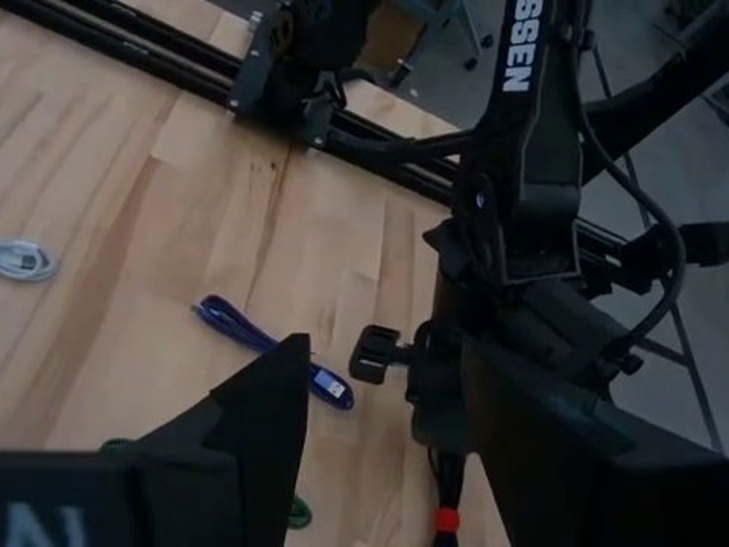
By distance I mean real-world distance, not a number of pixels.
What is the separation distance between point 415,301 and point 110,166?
0.356m

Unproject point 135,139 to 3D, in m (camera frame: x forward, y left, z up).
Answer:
(0.511, 0.241, 0.142)

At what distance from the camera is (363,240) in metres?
0.590

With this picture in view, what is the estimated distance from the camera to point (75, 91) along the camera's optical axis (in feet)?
1.652

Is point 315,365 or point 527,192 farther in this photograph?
point 315,365

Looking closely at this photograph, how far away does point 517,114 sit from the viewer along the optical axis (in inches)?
11.55

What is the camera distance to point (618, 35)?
4.469 meters

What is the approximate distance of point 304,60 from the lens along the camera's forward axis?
52.3 cm

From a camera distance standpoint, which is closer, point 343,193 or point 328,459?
point 328,459

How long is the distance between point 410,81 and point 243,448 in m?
2.606

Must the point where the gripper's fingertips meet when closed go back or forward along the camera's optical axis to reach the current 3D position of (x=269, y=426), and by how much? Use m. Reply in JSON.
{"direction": "back", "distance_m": 0.041}

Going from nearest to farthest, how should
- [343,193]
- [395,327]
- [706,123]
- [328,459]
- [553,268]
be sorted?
[553,268], [328,459], [395,327], [343,193], [706,123]

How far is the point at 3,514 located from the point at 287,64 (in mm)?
579

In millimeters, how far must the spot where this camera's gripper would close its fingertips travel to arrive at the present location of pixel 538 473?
41

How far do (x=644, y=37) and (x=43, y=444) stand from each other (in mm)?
5886

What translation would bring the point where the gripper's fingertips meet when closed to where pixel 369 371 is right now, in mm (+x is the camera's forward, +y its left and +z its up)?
(312, 3, -64)

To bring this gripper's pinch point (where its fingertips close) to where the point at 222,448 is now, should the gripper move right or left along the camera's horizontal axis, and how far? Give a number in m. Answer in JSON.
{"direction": "left", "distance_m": 0.024}

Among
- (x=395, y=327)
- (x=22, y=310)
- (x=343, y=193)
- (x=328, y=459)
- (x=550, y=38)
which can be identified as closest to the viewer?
(x=550, y=38)

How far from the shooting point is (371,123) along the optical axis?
67.4 centimetres

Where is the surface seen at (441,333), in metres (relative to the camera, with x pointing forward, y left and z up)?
(0.363, -0.056, -0.044)

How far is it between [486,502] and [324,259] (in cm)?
30.2

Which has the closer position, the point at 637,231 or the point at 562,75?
the point at 562,75

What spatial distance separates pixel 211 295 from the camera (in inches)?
17.37

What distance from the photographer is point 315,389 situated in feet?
1.495

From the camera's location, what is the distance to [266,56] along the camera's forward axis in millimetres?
625

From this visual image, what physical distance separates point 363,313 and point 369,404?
0.328ft

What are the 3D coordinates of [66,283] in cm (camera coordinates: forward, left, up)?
(40.6, 25.3, -0.8)
